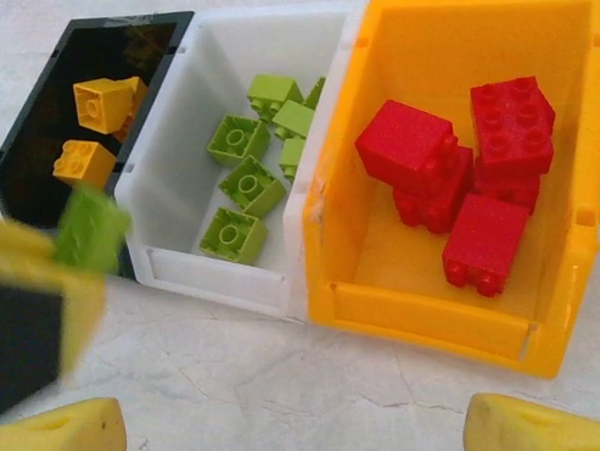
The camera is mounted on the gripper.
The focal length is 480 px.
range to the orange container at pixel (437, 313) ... 22.3cm
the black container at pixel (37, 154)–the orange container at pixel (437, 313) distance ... 30.3cm
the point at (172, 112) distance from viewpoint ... 30.2cm
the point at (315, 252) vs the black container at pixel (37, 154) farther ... The black container at pixel (37, 154)
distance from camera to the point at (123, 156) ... 28.6cm
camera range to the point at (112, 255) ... 18.8cm
